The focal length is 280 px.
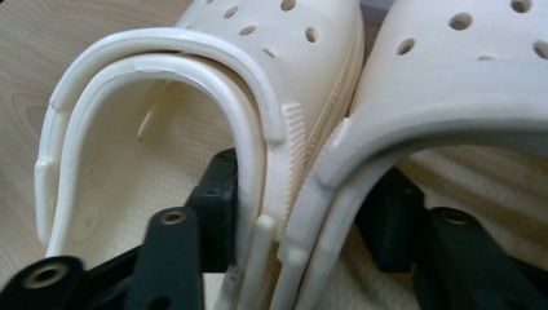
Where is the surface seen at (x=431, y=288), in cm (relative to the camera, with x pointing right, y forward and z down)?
(3.6, 6.4, 3.1)

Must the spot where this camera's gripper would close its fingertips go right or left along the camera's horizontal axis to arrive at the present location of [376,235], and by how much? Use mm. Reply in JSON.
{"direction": "right", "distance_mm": 19}

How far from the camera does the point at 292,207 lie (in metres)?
0.077

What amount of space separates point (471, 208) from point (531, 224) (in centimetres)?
2.4

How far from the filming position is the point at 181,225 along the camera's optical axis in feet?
0.210

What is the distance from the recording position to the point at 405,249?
7.3cm

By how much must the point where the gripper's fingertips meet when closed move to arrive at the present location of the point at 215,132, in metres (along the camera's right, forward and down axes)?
(-0.046, 0.068, -0.021)

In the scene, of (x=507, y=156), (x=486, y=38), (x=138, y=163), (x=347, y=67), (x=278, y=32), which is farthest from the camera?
(x=138, y=163)

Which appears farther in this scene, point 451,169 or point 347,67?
point 451,169

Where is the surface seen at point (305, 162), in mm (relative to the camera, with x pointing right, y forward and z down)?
(9, 82, 2)

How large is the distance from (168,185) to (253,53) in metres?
0.121

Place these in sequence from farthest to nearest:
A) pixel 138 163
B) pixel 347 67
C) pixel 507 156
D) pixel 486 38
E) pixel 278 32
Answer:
pixel 138 163, pixel 507 156, pixel 347 67, pixel 278 32, pixel 486 38

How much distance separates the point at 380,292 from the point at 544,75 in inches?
4.38

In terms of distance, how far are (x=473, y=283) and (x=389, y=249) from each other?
0.98 inches

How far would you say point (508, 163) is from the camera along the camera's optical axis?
0.137 meters

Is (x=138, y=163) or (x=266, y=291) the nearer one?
(x=266, y=291)

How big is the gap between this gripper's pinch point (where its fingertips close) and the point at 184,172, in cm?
8.8

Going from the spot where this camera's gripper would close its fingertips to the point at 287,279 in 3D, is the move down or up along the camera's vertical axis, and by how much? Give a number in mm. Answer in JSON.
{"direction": "down", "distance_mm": 27}

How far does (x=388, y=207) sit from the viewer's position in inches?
2.81

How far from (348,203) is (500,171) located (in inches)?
4.58

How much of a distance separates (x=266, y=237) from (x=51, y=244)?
0.105 m

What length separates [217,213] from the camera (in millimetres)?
71

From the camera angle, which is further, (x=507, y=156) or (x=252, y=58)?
(x=507, y=156)

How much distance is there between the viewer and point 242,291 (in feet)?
0.271

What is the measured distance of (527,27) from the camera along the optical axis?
72 millimetres

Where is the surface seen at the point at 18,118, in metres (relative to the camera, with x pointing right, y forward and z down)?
(-0.209, 0.229, -0.030)

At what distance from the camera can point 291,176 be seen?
0.076 metres
